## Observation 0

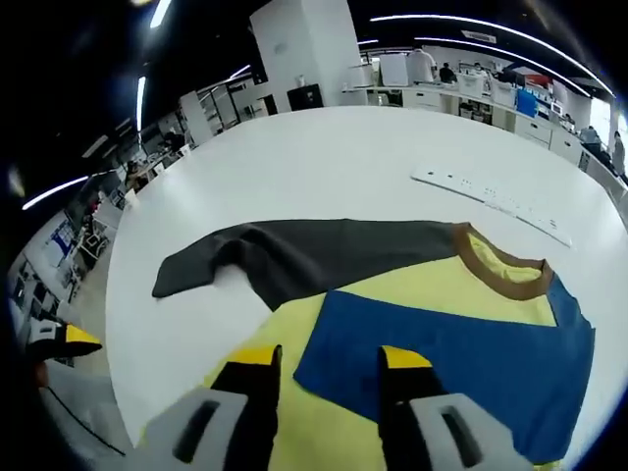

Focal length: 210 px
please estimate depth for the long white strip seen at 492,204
215 millimetres.
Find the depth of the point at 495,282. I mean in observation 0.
144 millimetres.
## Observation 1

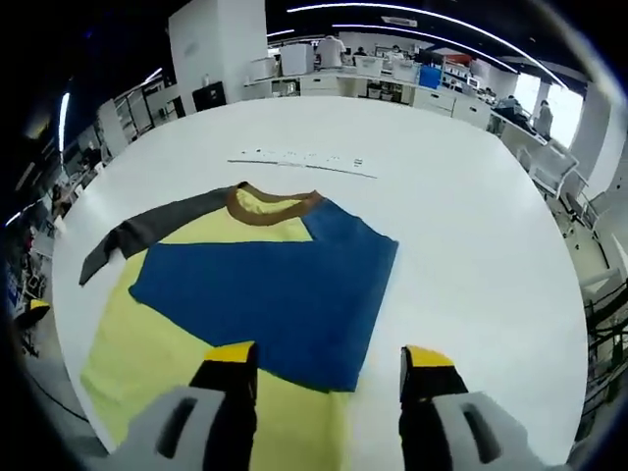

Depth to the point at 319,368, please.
137 millimetres.
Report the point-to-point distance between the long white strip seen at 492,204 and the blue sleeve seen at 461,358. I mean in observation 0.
223 millimetres.
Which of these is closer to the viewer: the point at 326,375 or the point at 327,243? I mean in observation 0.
The point at 326,375.
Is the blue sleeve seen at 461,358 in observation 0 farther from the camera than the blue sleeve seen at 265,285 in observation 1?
Nope.
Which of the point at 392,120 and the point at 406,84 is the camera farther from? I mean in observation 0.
The point at 406,84.
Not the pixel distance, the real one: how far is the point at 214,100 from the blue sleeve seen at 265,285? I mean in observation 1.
2723 millimetres.
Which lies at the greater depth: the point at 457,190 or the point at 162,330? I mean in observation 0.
The point at 457,190.
